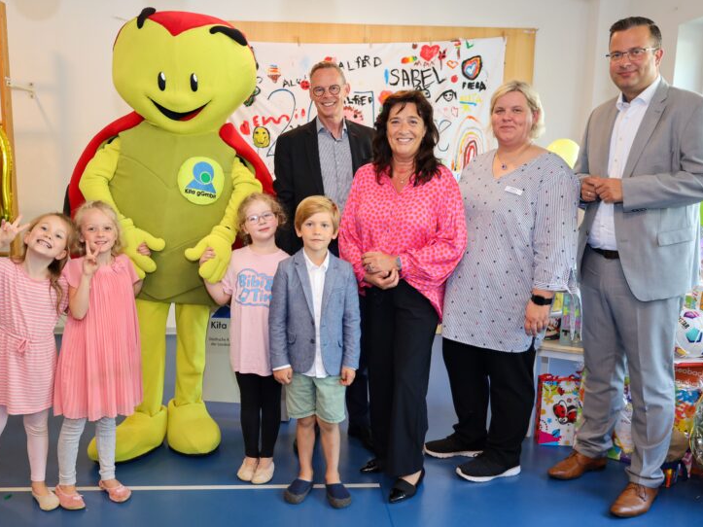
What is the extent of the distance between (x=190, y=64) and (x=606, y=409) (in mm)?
2143

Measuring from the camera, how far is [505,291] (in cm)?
234

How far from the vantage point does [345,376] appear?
7.38ft

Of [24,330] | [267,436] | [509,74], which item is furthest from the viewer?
[509,74]

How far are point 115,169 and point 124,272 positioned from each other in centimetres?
55

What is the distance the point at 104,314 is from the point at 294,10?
3.01 meters

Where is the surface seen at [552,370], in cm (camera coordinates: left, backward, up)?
(-91, -288, -49)

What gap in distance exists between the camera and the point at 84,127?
4382 mm

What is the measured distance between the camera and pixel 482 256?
7.73ft

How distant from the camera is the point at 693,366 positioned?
269 cm

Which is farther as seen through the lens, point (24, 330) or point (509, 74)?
point (509, 74)

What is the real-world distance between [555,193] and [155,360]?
174cm

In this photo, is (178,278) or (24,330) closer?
(24,330)

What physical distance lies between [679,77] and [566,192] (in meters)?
2.26

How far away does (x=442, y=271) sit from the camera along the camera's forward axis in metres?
2.29

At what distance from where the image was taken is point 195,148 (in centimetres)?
256

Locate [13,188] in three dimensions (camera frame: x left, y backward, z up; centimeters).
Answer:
(209, -376, 46)

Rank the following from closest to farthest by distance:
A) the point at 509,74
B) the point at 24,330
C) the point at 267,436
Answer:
the point at 24,330 < the point at 267,436 < the point at 509,74

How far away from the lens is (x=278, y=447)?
2.78 m

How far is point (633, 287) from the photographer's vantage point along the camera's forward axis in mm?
2248

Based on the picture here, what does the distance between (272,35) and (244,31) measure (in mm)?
199

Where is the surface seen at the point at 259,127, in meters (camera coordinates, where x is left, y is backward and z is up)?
(0.67, -4.52, 0.98)
